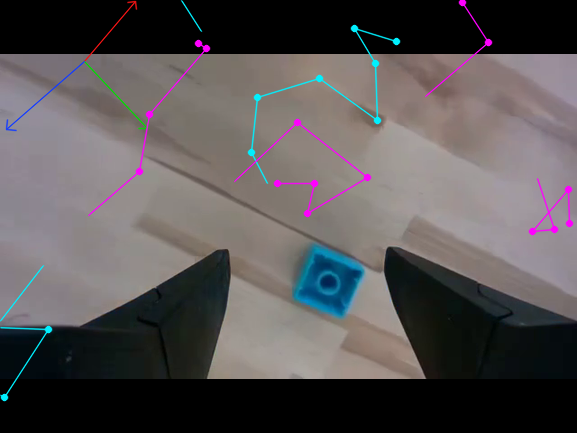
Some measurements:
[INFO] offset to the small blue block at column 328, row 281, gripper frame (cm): 1.4 right, 4.0 down, 5.1 forward
